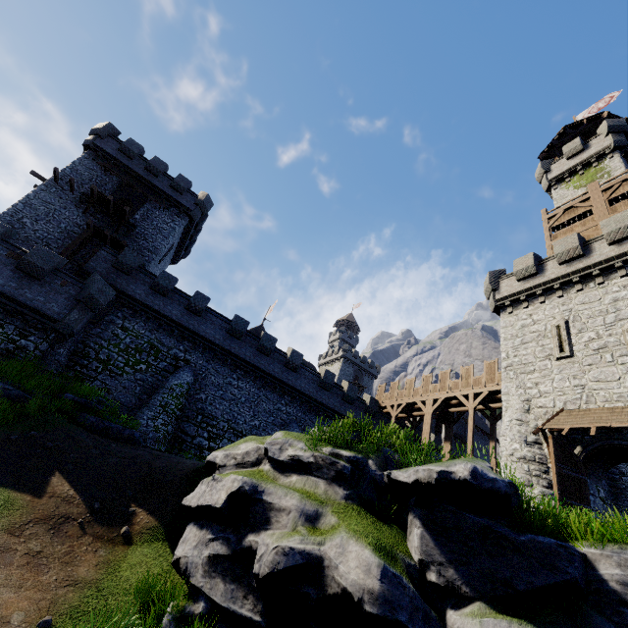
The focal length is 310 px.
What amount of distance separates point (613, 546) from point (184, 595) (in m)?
10.2

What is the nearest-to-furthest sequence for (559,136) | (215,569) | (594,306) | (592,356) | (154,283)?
(215,569) < (592,356) < (594,306) < (154,283) < (559,136)

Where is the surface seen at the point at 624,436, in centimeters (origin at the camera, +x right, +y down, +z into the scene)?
(1323, 520, 1338)

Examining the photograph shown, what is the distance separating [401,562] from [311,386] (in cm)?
2312

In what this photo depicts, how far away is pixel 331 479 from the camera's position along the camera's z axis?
859 cm

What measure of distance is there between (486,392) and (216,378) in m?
21.0

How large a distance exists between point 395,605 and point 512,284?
21988 mm

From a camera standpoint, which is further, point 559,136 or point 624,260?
point 559,136

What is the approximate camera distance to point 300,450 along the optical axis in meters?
9.28

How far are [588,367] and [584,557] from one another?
1287cm

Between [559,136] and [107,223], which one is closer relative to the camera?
[107,223]

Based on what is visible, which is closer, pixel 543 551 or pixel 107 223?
pixel 543 551

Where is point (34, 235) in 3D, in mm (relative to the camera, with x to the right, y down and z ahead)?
(-21074, -5889, 23703)

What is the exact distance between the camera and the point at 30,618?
22.0 ft

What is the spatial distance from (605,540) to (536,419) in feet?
38.0

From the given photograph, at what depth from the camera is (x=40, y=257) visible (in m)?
18.7

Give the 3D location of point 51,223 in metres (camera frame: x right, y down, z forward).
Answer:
(-20.55, -7.10, 24.58)

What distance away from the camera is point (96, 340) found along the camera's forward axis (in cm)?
2211

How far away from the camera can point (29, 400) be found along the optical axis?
13797 millimetres

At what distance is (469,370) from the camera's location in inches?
1017

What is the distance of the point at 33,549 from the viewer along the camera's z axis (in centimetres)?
838

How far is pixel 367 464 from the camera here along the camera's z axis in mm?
9117

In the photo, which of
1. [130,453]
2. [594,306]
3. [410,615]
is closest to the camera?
[410,615]
